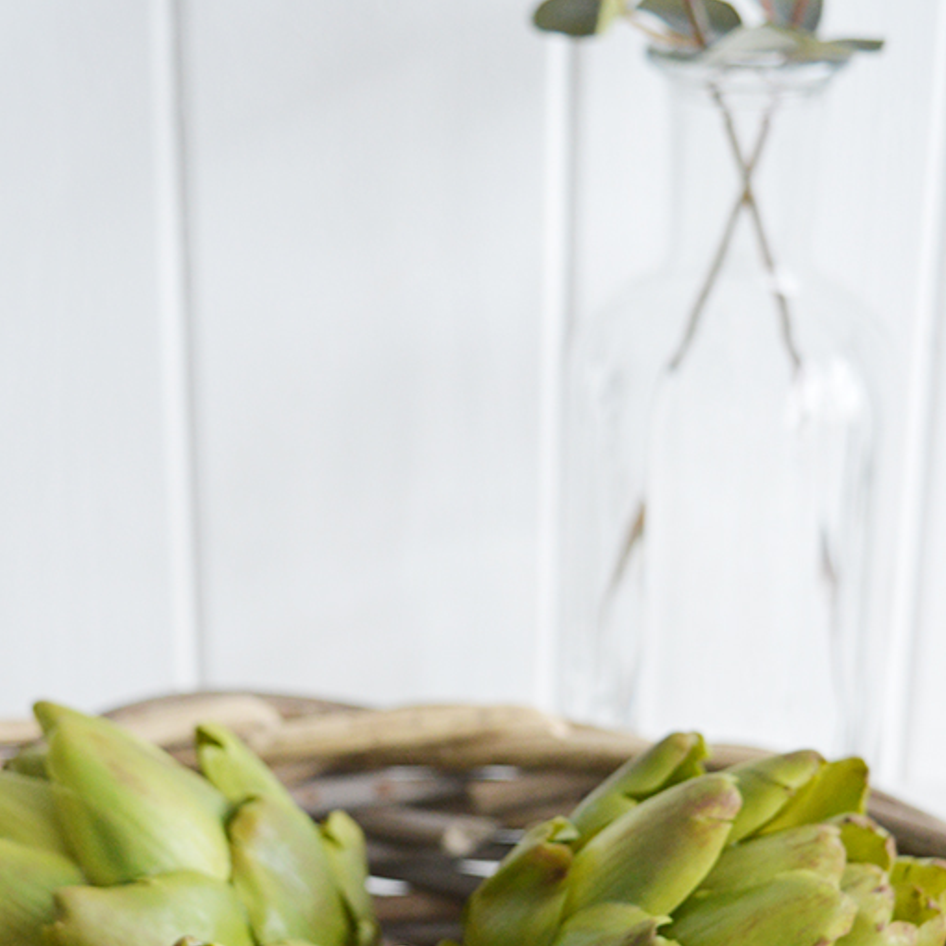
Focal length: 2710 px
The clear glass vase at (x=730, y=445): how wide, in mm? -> 79 millimeters
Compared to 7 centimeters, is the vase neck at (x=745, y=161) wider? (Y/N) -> N
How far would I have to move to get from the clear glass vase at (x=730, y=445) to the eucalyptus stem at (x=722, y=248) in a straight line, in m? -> 0.051 meters
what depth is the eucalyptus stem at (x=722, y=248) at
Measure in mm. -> 706 millimeters
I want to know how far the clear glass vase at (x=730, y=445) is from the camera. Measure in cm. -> 71.4 centimeters
